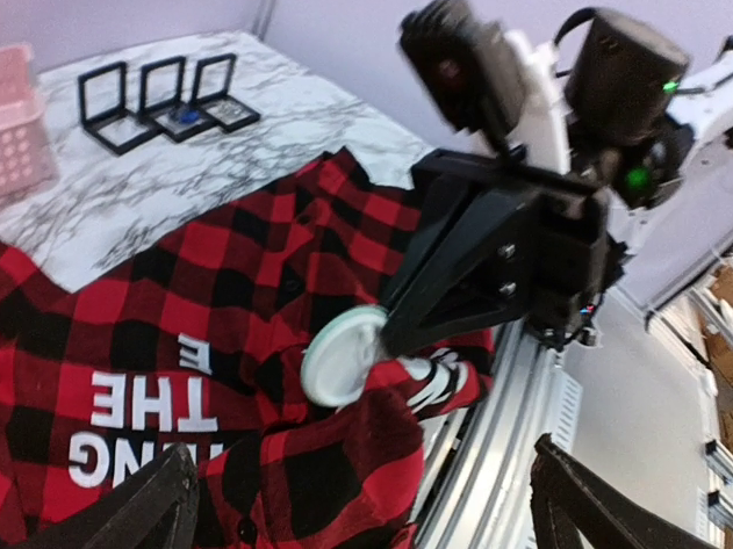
Input: Quick one: depth of the spot at column 570, row 179? I need it in centimetres. Tell me briefly.
Output: Its depth is about 15.0 cm.
Input: Camera distance of the spot at column 674, row 245? I need it in centimetres. Tell me briefly.
Output: The camera is 58.7 cm from the spot at column 674, row 245.
Input: Please estimate how far the spot at column 113, row 12 lies from the spot at column 187, row 264. I need it in centimetres. Tell me briefly.
Output: Around 48.8 cm.
Input: Is the spot at column 45, row 78 nearer the camera than the spot at column 454, row 492, or is it the reverse? Tell me briefly.
Output: The spot at column 454, row 492, I think.
Input: Tell me the distance from the viewpoint to the spot at column 113, row 12. I need it in centimetres. Tell me briefly.
Output: Its depth is about 43.8 cm.
